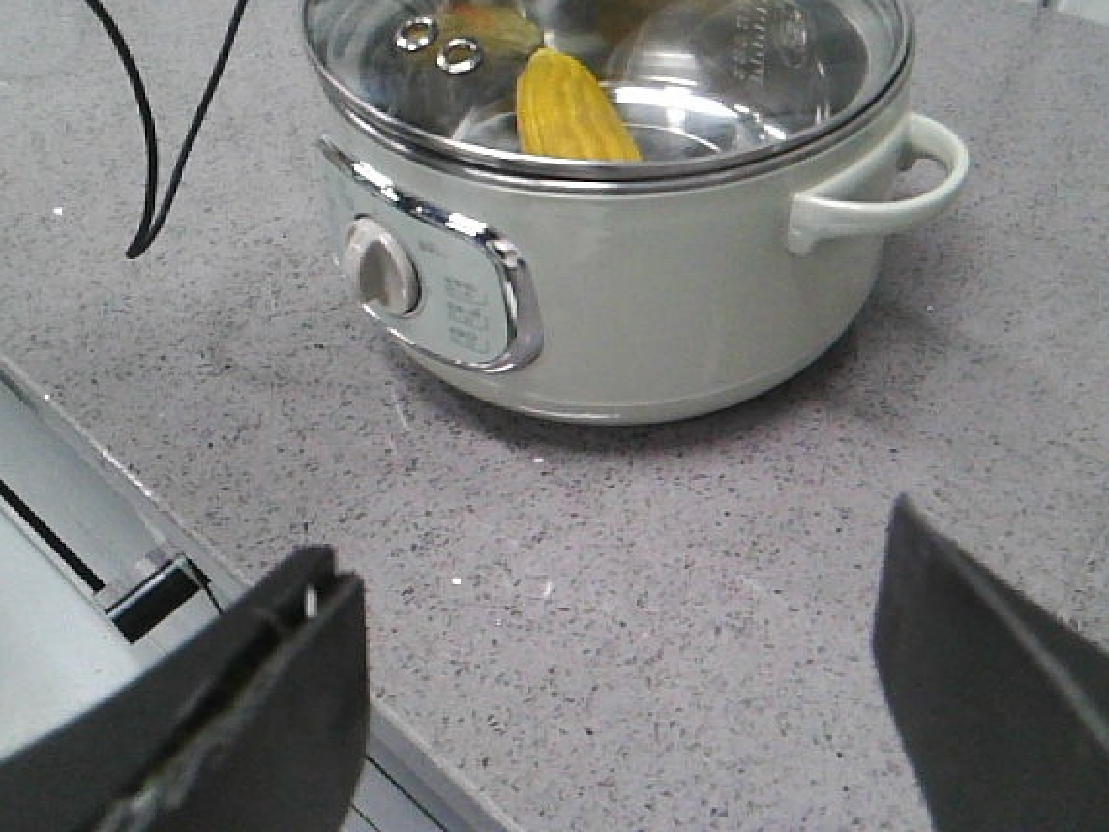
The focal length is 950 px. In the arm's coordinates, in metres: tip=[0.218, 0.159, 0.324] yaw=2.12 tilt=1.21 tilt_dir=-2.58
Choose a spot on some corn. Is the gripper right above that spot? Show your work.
Corn: at (575, 107)
Spot straight below the gripper: below the picture
Error right in the picture ≈ -0.016 m
Error up in the picture ≈ 0.316 m
Picture right, in the arm's axes = (cos(yaw), sin(yaw)) = (cos(2.12), sin(2.12)) = (-0.522, 0.853)
Picture up, in the arm's axes = (-sin(yaw), cos(yaw)) = (-0.853, -0.522)
Move = error right × picture right + error up × picture up = -0.016 × (-0.522, 0.853) + 0.316 × (-0.853, -0.522) = (-0.261, -0.179) m
Goal = tip + move = (0.218, 0.159) + (-0.261, -0.179) = (-0.043, -0.020) m
Length of the move = √((-0.261)² + (-0.179)²) = 0.316 m
Lined up (within 0.02 m)? 0.316 ≥ 0.02, so no
